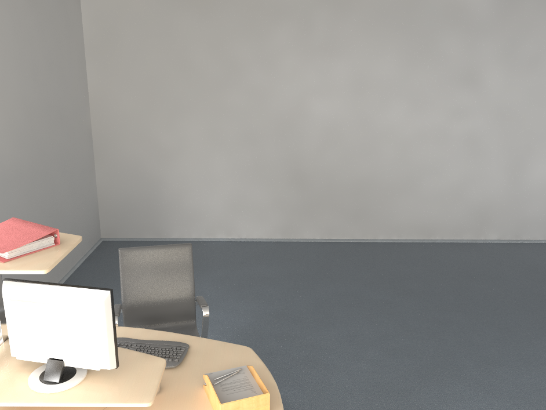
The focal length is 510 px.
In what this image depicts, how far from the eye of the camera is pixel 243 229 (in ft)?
22.0

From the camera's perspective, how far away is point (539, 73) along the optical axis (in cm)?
623

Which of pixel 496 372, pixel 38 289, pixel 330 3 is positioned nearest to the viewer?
pixel 38 289

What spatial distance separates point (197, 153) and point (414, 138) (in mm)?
2708

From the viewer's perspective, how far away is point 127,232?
670 centimetres

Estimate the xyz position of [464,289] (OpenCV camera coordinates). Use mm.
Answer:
(1980, 875, 5327)

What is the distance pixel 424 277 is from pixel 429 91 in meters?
2.28

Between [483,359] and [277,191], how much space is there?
129 inches

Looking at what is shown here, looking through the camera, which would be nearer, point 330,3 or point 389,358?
point 389,358

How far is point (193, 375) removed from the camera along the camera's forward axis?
2.56m

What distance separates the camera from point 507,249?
6.51 metres

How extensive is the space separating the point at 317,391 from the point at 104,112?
14.2ft

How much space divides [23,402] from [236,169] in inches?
182

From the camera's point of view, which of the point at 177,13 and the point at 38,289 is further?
the point at 177,13

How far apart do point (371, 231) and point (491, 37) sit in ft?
8.95

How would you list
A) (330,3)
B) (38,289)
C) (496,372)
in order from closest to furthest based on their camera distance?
(38,289) < (496,372) < (330,3)

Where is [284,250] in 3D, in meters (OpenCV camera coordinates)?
(0.14, 0.56, 6.41)

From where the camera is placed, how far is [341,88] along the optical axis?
246 inches

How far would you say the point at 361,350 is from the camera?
4167mm

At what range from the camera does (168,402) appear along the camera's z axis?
2.35 m

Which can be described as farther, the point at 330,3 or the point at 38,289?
the point at 330,3

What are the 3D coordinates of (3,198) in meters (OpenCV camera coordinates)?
(-2.22, -0.05, 4.20)

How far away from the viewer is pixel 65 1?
552 cm
